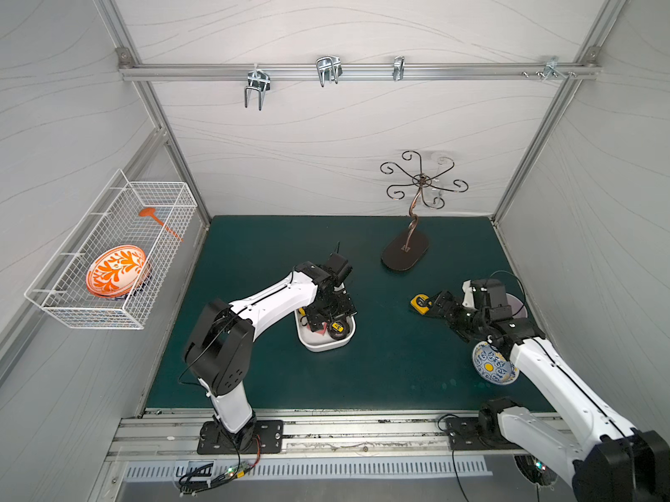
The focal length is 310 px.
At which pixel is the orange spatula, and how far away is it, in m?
(145, 211), 0.796 m
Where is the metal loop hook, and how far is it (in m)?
(329, 67), 0.782 m
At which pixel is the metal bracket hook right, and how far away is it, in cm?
(551, 67), 78.3 cm
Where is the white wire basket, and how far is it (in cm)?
(107, 272), 63.9 cm
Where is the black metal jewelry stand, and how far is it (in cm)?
(405, 252), 111.0 cm
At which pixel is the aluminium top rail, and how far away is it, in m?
(250, 74), 0.797 m
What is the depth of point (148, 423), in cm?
77.5
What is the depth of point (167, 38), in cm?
78.6
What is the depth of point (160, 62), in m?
0.816
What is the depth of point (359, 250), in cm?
111.3
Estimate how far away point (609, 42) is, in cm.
77.0
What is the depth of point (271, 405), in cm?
82.9
